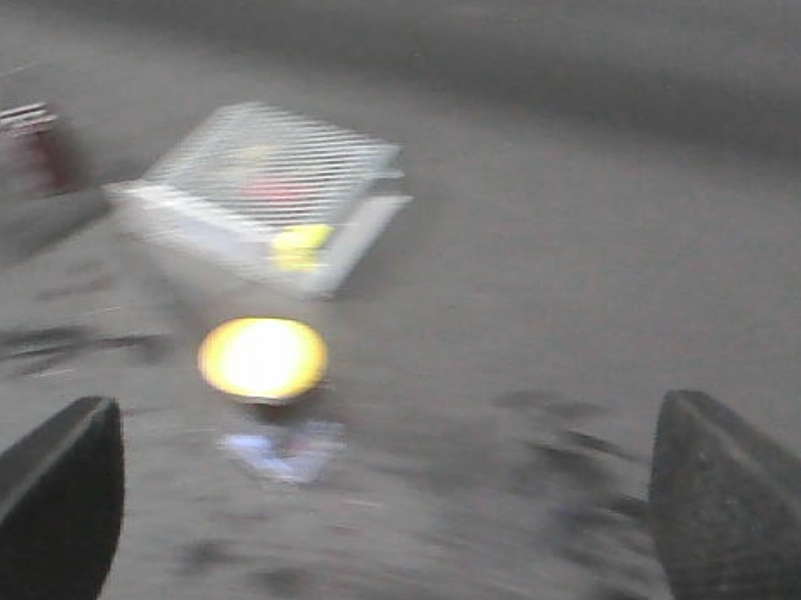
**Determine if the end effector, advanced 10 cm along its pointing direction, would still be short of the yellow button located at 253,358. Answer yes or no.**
yes

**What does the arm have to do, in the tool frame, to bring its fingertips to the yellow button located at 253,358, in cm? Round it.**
left 5 cm; down 10 cm; forward 20 cm

